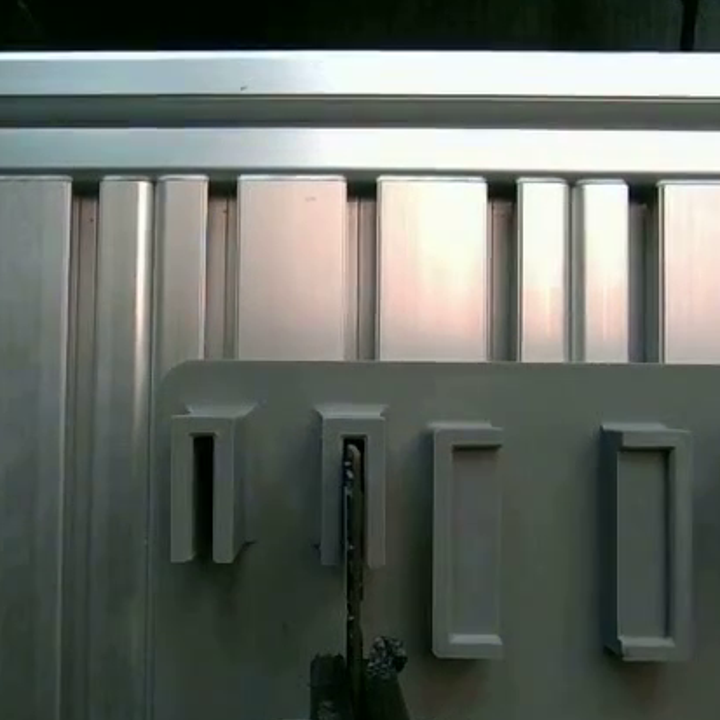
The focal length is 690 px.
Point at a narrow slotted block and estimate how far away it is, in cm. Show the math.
Position in the image: (647, 457)
Edges: (645, 424), (645, 659)
Span in the image = 659 - 424 = 235 px
Actual span ≈ 6.0 cm
Depth = focal length × actual span / span in the image = 690 × 6.0 / 235 = 17.6 cm
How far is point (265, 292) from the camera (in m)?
0.20
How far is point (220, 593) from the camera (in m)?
0.19
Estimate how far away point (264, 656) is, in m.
0.19
